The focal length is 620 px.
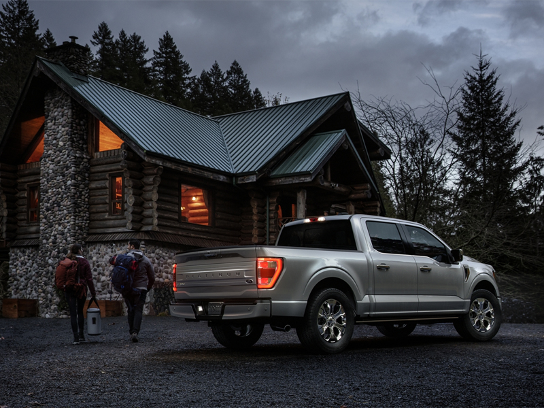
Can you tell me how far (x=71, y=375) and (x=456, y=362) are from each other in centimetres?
489

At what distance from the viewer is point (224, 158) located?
22719 millimetres

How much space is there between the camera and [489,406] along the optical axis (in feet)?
17.6

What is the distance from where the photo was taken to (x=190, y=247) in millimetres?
21516

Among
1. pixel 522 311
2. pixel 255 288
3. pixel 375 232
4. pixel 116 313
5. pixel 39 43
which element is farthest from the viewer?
pixel 39 43

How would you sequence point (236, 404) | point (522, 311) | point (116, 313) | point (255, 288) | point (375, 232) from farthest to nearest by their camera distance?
point (522, 311)
point (116, 313)
point (375, 232)
point (255, 288)
point (236, 404)

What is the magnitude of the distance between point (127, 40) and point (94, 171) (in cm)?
3530

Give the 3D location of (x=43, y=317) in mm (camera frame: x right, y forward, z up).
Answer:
(-7765, 20953, -3877)

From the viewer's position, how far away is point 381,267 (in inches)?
380

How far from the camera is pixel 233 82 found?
59219 millimetres

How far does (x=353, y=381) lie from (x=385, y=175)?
1721 centimetres

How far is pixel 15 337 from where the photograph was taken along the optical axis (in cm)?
1354

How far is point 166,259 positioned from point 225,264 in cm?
1206

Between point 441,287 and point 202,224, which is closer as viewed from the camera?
point 441,287

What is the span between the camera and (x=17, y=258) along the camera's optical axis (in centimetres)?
2322

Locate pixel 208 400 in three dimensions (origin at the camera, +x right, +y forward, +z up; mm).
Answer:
(-587, 5680, -1816)

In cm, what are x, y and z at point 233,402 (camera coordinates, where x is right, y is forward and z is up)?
(-35, 560, -180)

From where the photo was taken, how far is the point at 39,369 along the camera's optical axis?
8094 millimetres

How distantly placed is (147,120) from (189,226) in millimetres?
4172

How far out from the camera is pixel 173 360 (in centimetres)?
863

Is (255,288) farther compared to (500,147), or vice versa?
(500,147)

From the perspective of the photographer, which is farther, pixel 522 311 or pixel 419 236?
pixel 522 311

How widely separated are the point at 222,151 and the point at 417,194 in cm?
745
